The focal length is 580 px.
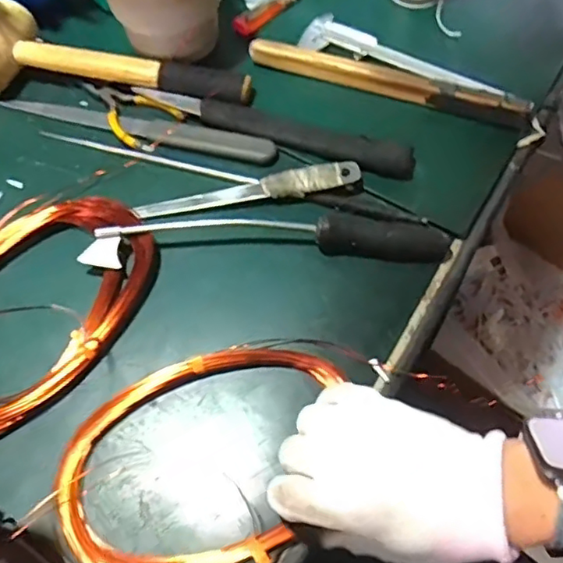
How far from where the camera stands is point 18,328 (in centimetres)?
44.5

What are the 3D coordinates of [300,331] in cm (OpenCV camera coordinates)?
(1.5, 3.8, 44.2)

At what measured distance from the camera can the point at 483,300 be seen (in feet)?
3.319

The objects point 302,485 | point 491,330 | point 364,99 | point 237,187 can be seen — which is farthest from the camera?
point 491,330

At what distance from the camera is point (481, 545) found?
31.0 cm

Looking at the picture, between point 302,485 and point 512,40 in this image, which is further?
point 512,40

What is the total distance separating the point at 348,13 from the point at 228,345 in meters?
0.419

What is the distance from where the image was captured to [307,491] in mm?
326

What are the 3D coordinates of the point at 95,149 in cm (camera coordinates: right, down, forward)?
(-17.1, -12.2, 53.4)

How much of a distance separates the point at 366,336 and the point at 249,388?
0.312 feet

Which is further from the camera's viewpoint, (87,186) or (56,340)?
(87,186)

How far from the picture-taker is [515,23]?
1.915 feet

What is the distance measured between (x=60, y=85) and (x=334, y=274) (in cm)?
35.3

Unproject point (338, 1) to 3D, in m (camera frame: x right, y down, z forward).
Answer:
(0.064, -0.314, 0.653)

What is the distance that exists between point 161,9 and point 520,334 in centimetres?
74.4

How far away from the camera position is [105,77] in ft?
1.854

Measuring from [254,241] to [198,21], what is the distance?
23.4 centimetres

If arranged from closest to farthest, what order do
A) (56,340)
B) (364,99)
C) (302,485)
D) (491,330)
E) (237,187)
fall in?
1. (302,485)
2. (56,340)
3. (237,187)
4. (364,99)
5. (491,330)

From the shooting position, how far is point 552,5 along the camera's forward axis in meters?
0.594

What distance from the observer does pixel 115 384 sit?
1.401 ft

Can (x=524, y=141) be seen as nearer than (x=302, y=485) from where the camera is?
No

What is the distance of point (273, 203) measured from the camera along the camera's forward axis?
1.612 ft

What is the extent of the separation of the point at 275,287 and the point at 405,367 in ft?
0.379
